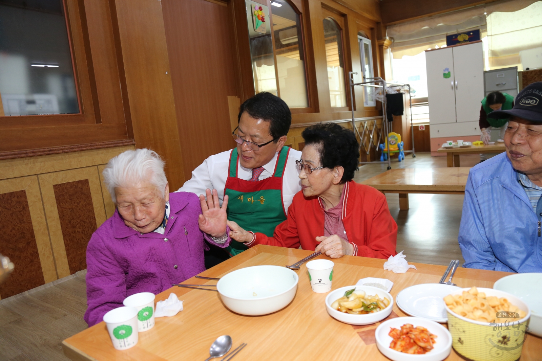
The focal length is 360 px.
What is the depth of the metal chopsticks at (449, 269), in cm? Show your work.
Edges: (452, 259), (449, 285)
True size parallel to the image plane ≈ 7.7 cm
Apparent size = √((452 − 449)² + (285 − 259)²) = 26 px
Distance from the camera = focal length × true size / apparent size = 360 × 7.7 / 26 = 106.6 cm
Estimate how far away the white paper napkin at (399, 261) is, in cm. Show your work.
Edges: (383, 266), (415, 266)
True size parallel to the image plane ≈ 10.5 cm
Apparent size = 415 − 383 = 32 px
Distance from the camera = focal length × true size / apparent size = 360 × 10.5 / 32 = 118.1 cm
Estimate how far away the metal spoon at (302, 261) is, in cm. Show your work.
Edges: (286, 267), (320, 251)
True size parallel to the image plane ≈ 13.8 cm
Apparent size = √((320 − 286)² + (267 − 251)²) = 38 px
Distance from the camera = focal length × true size / apparent size = 360 × 13.8 / 38 = 130.7 cm
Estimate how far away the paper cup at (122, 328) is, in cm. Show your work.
Edges: (120, 307), (120, 349)
True size parallel to the image plane ≈ 10.4 cm
Apparent size = 349 − 307 = 42 px
Distance from the camera = focal length × true size / apparent size = 360 × 10.4 / 42 = 89.1 cm
